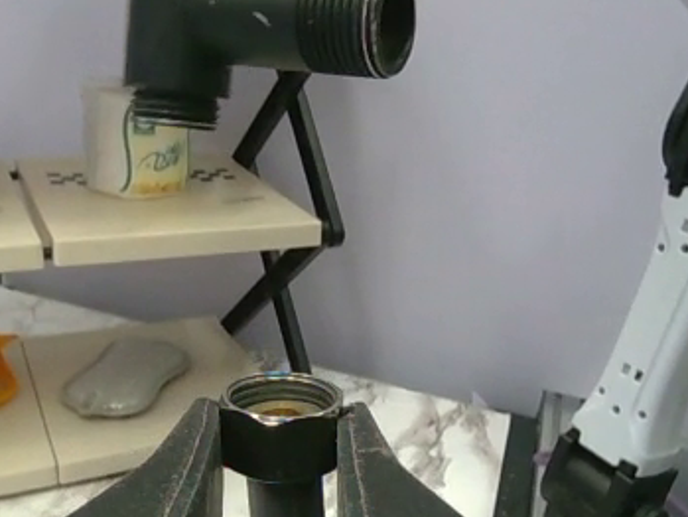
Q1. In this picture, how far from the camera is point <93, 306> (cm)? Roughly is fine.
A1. 99 cm

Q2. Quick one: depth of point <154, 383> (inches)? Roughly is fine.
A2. 30 in

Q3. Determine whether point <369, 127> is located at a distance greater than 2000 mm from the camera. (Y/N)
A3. N

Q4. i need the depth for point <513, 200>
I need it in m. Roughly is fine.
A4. 0.85 m

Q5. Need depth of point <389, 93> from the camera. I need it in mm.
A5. 845 mm

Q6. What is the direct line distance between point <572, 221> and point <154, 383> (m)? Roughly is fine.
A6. 0.47 m

